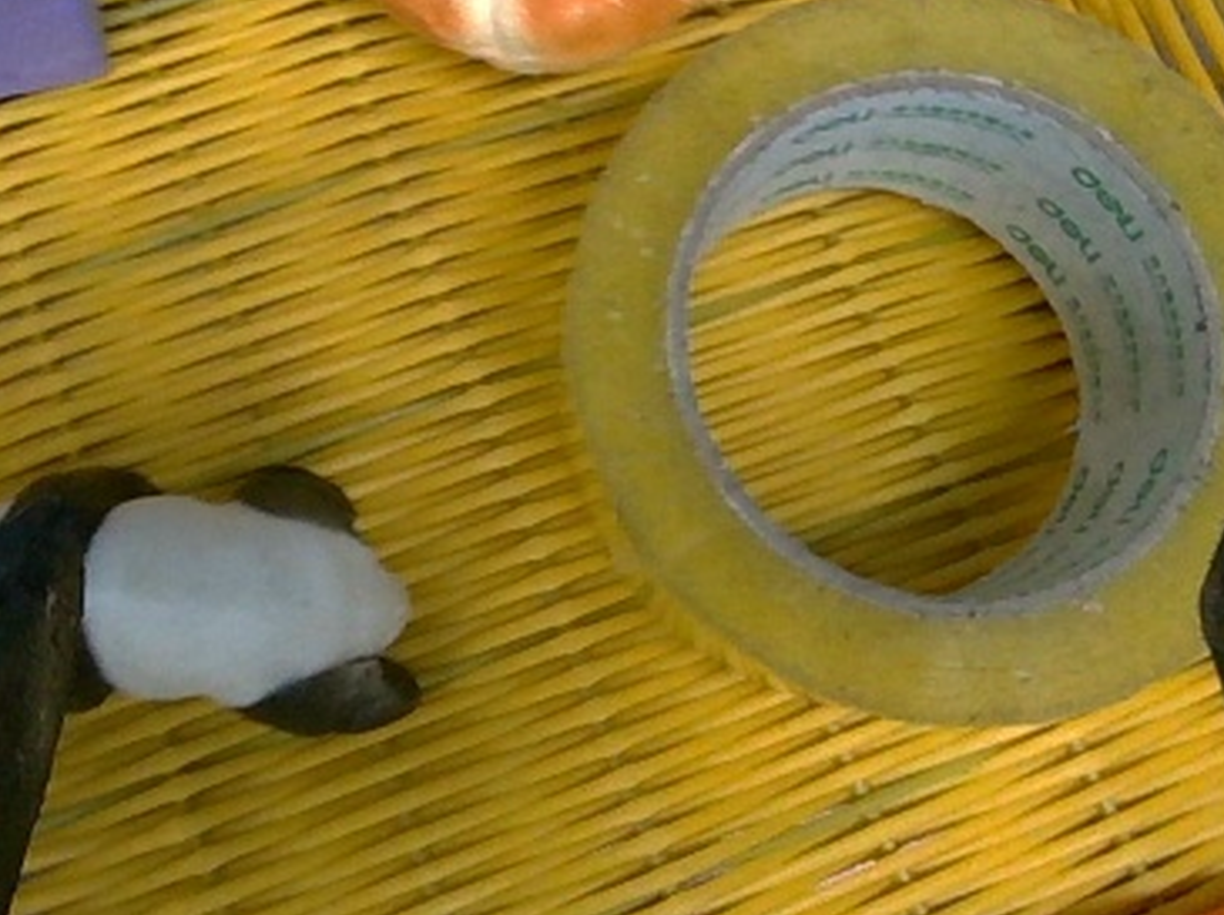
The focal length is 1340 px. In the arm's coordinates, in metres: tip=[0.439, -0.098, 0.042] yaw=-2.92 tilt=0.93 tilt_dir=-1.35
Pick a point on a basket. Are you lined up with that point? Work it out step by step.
Basket: at (628, 869)
Spot straight below the gripper: (546, 734)
Error right in the image ≈ 0.015 m
Error up in the image ≈ -0.022 m
Image right, in the arm's axes = (cos(yaw), sin(yaw)) = (cos(-2.92), sin(-2.92)) = (-0.976, -0.220)
Image up, in the arm's axes = (-sin(yaw), cos(yaw)) = (0.220, -0.976)
Move = error right × image right + error up × image up = 0.015 × (-0.976, -0.220) + (-0.022) × (0.220, -0.976) = (-0.019, 0.018) m
Goal = tip + move = (0.439, -0.098) + (-0.019, 0.018) = (0.420, -0.080) m
Distance to move = √((-0.019)² + 0.018²) = 0.026 m
Lined up (within 0.02 m)? 0.026 ≥ 0.02, so no
